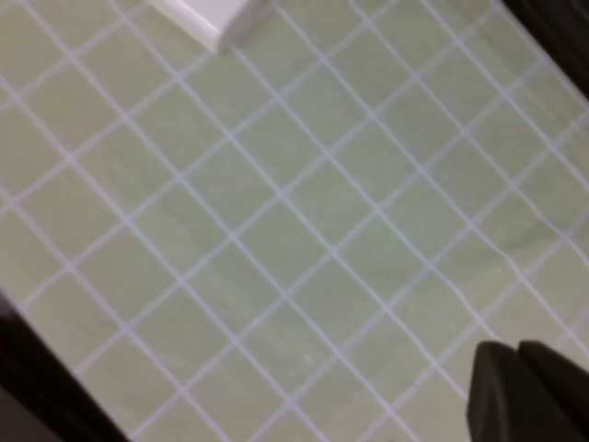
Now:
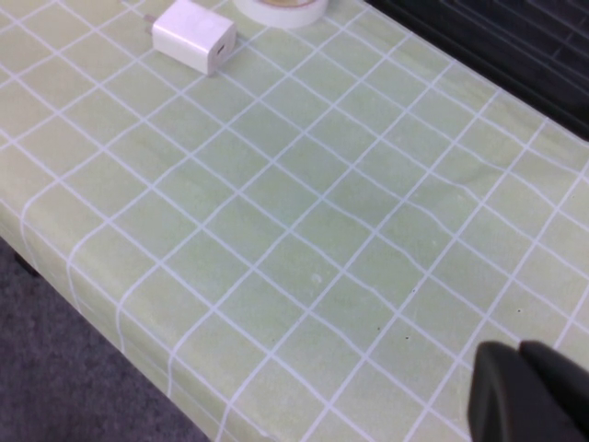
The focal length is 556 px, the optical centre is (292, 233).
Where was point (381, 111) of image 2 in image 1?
[431, 130]
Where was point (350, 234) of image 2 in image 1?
[356, 306]
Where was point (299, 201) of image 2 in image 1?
[304, 255]
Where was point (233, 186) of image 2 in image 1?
[227, 227]
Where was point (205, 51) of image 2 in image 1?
[215, 29]
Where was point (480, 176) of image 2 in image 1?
[531, 240]
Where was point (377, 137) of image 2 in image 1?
[418, 169]
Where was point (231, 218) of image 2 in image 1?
[219, 272]
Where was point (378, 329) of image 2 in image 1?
[365, 429]
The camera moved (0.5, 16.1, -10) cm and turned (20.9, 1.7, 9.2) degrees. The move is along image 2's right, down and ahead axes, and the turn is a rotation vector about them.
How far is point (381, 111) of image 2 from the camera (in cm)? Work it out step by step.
Match in image 1: (431, 130)
Lens distortion: small
Corrected for the turn = (431, 130) rotated by (-20.9, -1.7, -9.2) degrees = (411, 315)
Shift in y = 315 − 111 = 204 px
Pixels from centre = 315 − 233 = 82 px
Depth = (focal length × move down − pixels from centre × move ahead) ÷ shift = (556 × 16.1 − 82 × (-10)) ÷ 204 = (8951.6 − (-820)) ÷ 204 = 9771.6 ÷ 204 = 47.9 cm
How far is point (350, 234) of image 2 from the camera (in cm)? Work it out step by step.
Match in image 1: (356, 306)
Lens distortion: small
Corrected for the turn = (356, 306) rotated by (-20.9, -1.7, -9.2) degrees = (376, 520)
Shift in y = 520 − 234 = 286 px
Pixels from centre = 520 − 233 = 287 px
Depth = (focal length × move down − pixels from centre × move ahead) ÷ shift = (556 × 16.1 − 287 × (-10)) ÷ 286 = (8951.6 − (-2870)) ÷ 286 = 11821.6 ÷ 286 = 41.3 cm
